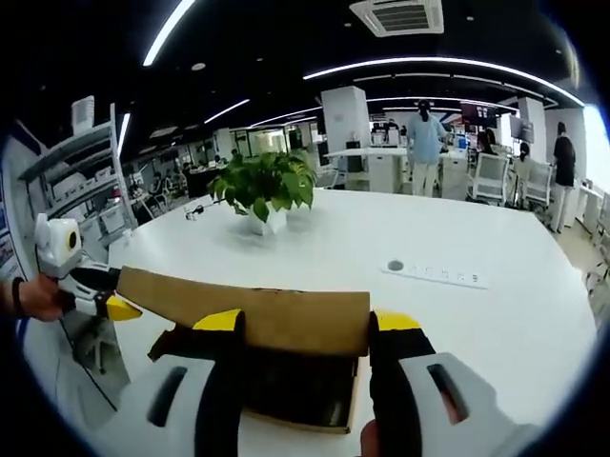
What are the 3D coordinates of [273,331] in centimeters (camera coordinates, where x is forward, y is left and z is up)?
(10.5, 1.9, -6.3)

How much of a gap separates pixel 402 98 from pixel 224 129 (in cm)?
553.3

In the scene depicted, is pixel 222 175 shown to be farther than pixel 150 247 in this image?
No

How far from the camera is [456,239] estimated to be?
486mm

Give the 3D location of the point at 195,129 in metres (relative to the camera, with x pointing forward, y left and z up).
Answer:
(5.093, 3.448, 3.015)

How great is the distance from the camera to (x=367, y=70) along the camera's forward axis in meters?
3.445

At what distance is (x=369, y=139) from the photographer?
497.0 centimetres

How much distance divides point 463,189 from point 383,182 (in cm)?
127.1

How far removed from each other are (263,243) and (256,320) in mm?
563

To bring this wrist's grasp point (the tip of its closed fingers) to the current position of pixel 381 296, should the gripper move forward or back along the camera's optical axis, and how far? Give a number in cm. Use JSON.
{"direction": "forward", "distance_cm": 24.4}

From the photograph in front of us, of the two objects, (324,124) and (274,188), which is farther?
(324,124)

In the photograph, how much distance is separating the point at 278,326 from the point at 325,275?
0.370 metres

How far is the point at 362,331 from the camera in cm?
9.7

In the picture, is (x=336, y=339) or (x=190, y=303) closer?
(x=336, y=339)

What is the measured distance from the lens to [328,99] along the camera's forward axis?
479.4 centimetres

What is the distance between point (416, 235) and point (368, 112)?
19.803 feet

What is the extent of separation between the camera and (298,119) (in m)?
5.685

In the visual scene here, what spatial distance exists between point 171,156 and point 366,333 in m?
6.547

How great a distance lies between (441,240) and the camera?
50.1 centimetres

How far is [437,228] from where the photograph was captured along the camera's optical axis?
1.843ft

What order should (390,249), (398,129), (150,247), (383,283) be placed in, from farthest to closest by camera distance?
(398,129)
(150,247)
(390,249)
(383,283)

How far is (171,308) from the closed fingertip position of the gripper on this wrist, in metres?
0.139

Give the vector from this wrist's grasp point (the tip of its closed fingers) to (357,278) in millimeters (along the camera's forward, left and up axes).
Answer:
(310, -107, -67)

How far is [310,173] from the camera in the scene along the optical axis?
0.695 m

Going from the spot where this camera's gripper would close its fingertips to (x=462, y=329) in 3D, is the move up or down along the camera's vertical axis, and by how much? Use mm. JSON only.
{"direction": "down", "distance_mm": 131}

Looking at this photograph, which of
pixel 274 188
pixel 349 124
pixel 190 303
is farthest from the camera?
pixel 349 124

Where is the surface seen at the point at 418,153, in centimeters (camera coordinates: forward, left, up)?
(214.7, -143.3, 90.7)
